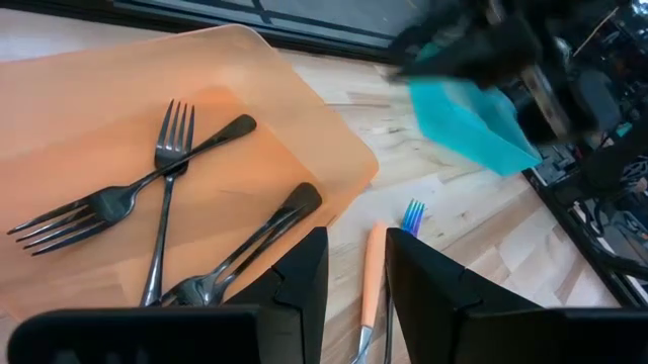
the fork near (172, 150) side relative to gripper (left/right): left
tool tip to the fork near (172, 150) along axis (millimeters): 162
